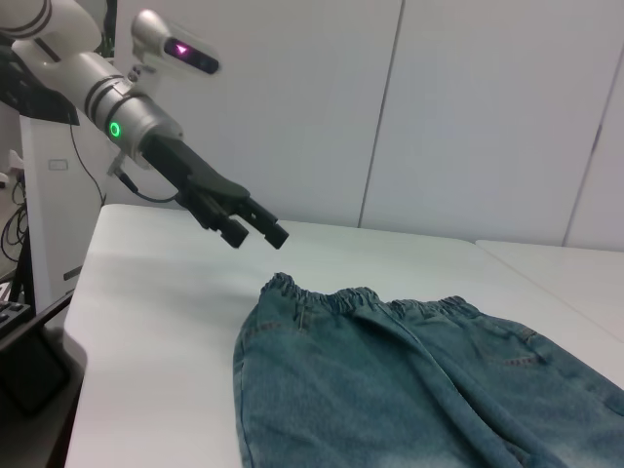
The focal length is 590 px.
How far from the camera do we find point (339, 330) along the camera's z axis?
56.1 cm

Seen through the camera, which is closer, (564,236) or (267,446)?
(267,446)

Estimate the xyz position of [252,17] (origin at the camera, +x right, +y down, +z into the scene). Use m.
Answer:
(-0.094, -0.307, 0.836)

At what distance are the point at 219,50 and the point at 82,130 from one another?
861 millimetres

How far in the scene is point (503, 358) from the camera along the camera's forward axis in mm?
554

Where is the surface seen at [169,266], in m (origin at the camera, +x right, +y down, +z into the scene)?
(-0.168, 0.035, 0.664)

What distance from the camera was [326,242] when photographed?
33.84 inches

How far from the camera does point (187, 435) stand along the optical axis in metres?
0.383

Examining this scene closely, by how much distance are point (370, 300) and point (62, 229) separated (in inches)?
50.12

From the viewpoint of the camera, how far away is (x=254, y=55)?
2.806 feet

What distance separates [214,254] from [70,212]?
3.450 feet

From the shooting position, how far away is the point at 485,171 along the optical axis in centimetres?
99.0

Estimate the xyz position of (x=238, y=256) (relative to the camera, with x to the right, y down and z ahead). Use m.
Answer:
(-0.100, 0.027, 0.732)

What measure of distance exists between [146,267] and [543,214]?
2.322 ft

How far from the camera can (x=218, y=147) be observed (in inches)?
35.20

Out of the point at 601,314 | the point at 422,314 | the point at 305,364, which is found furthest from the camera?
the point at 601,314

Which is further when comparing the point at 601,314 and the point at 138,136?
the point at 601,314

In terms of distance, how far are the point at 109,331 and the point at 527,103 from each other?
748 millimetres

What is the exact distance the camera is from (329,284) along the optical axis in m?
0.693

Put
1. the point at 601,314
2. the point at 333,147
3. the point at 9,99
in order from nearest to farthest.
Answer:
the point at 601,314, the point at 333,147, the point at 9,99

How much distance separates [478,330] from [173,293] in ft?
1.011

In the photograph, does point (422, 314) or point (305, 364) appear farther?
point (422, 314)

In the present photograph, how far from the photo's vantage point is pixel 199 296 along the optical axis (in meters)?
0.596
